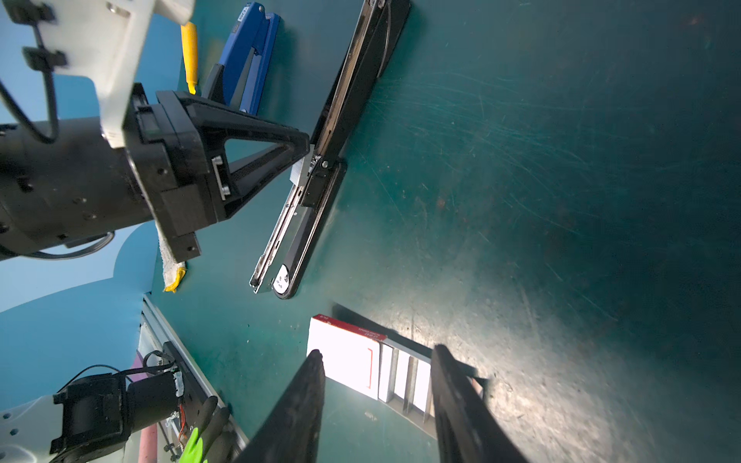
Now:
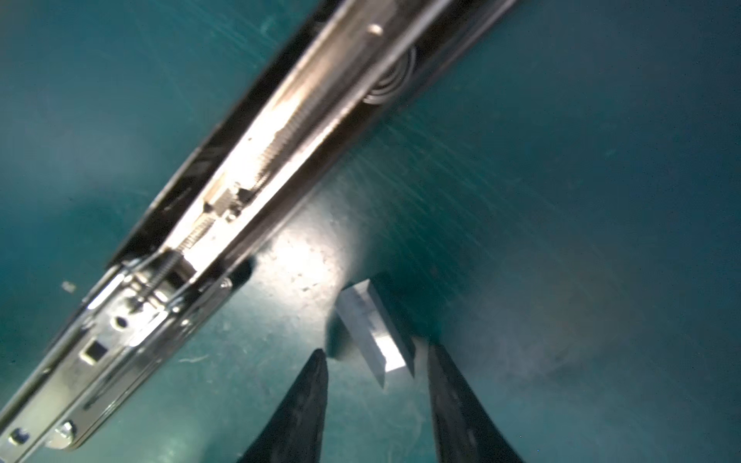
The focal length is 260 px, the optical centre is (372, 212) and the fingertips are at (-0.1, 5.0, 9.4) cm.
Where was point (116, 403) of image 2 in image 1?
[306, 251]
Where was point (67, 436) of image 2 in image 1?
[284, 281]
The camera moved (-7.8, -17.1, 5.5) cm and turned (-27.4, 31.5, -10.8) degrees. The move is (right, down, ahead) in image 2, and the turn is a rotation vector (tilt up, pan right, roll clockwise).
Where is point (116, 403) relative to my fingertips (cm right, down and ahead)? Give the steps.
Same point in image 1: (306, 251)
Lens distortion: small
Corrected for the turn = (306, 251) rotated by (27.4, -31.5, 10.8) degrees = (94, 70)
Parallax in y = 70 - 403 = -333 px
Pixels from centre = 70 - 212 = -142 px
Depth = (focal length * move down - pixels from centre * move ahead) / parallax = (260 * (-17.1) - (-142) * 5.5) / (-333) = (-4446 - (-781)) / (-333) = -3665 / (-333) = 11.0 cm
Right of the camera: about -10.8 cm
Down from the camera: about 7.6 cm
Offset = (right, down, depth) - fingertips = (-10.8, 7.6, 11.0) - (-0.1, 5.0, 9.4) = (-10.7, 2.6, 1.6) cm
Is that point where the fingertips would close? no
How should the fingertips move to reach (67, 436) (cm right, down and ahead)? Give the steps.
Same point in image 1: (284, 281)
Lens distortion: small
Corrected for the turn = (284, 281) rotated by (27.4, -31.5, 10.8) degrees = (52, 108)
Parallax in y = 108 - 436 = -328 px
Pixels from centre = 108 - 212 = -104 px
Depth = (focal length * move down - pixels from centre * move ahead) / parallax = (260 * (-17.1) - (-104) * 5.5) / (-328) = (-4446 - (-572)) / (-328) = -3874 / (-328) = 11.8 cm
Right of the camera: about -13.8 cm
Down from the camera: about 9.5 cm
Offset = (right, down, depth) - fingertips = (-13.8, 9.5, 11.8) - (-0.1, 5.0, 9.4) = (-13.7, 4.5, 2.4) cm
Is that point where the fingertips would close? no
